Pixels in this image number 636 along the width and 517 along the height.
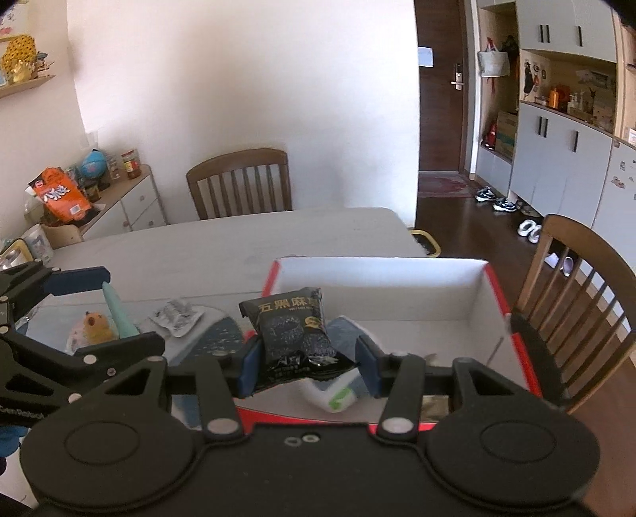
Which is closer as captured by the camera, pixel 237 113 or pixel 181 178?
pixel 237 113

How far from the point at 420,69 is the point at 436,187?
117.5 centimetres

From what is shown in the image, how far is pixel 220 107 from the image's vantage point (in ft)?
3.563

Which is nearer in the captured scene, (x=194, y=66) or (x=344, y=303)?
(x=344, y=303)

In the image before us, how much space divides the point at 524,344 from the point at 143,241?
1088mm

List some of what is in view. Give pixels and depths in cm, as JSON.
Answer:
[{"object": "box", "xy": [382, 278], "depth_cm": 37.0}, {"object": "yellow plush toy", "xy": [93, 326], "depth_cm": 36.7}, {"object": "blue patterned mat", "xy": [219, 338], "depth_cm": 42.0}, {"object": "table", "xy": [199, 247], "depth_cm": 63.4}, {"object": "black snack packet", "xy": [296, 334], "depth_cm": 13.8}, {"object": "silver blister pack", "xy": [177, 316], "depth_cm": 43.9}]

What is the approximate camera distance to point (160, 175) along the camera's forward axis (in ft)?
4.124

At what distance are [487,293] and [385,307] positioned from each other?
14.2cm

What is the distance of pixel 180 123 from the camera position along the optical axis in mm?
1113

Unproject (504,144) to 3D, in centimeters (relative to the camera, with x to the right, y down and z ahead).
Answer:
(166.7, -109.7, 199.5)

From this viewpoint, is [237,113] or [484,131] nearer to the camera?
[237,113]

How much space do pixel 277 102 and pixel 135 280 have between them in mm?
927

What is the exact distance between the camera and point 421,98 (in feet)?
7.749

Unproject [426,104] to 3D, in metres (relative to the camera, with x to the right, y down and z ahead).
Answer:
(1.115, -1.625, 2.393)

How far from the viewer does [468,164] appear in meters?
2.622

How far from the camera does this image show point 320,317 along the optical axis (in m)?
0.152

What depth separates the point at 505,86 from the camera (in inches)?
74.78

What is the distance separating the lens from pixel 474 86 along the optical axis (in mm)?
2100
